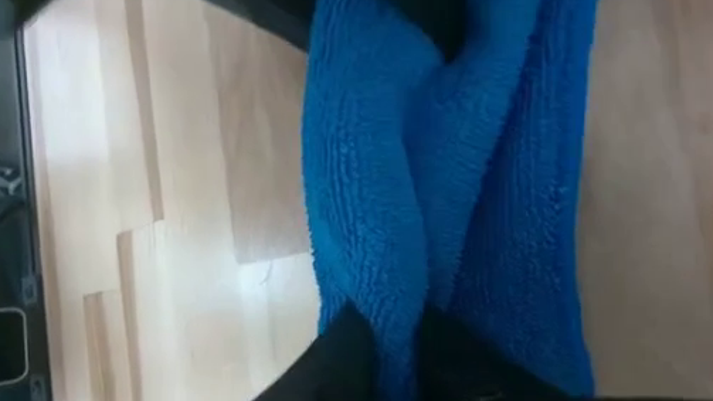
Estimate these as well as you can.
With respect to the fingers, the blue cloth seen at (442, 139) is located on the right.
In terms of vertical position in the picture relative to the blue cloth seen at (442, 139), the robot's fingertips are further down.
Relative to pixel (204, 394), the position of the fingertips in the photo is higher.
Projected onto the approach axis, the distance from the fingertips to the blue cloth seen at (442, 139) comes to 0.6 cm.
